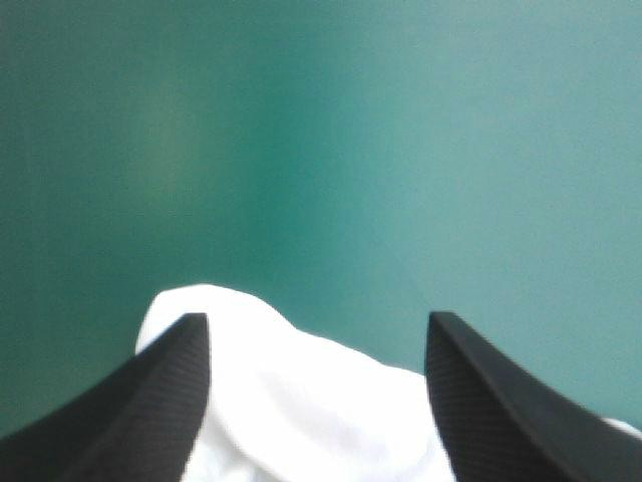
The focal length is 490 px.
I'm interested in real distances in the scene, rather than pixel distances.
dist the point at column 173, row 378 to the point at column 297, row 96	228 mm.
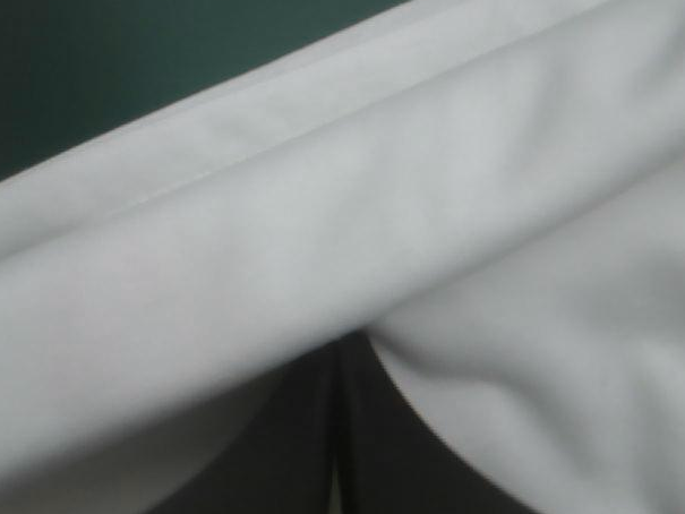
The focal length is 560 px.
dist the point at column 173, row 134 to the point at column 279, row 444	80 mm.
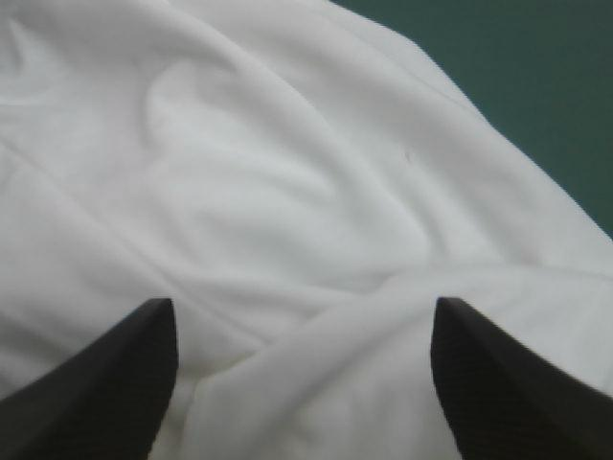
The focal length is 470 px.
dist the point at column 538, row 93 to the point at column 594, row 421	176 mm.
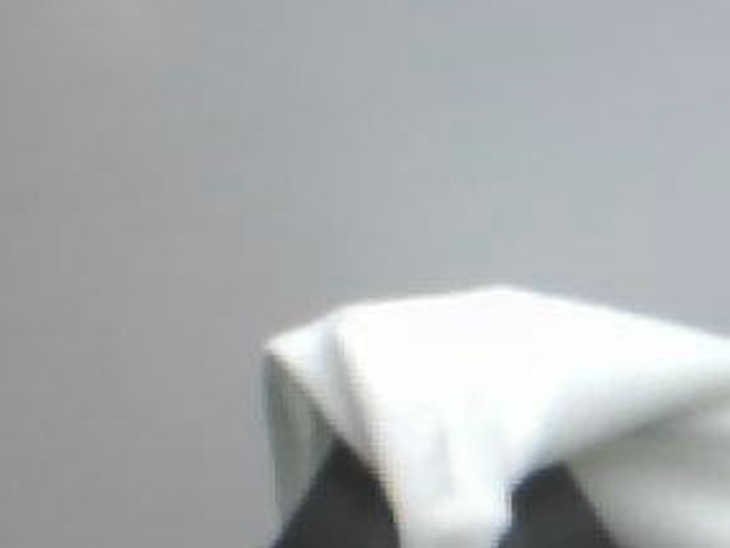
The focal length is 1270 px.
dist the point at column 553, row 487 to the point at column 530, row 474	2 mm.
